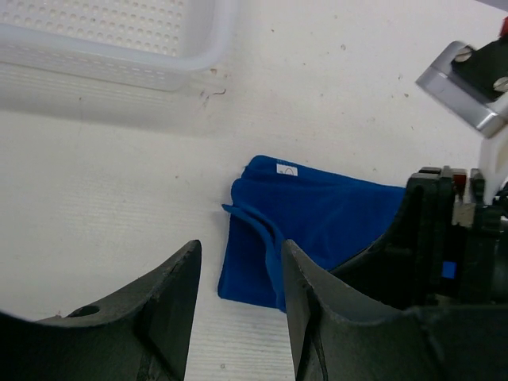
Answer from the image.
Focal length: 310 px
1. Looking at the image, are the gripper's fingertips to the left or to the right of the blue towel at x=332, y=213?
left
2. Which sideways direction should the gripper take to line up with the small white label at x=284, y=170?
right
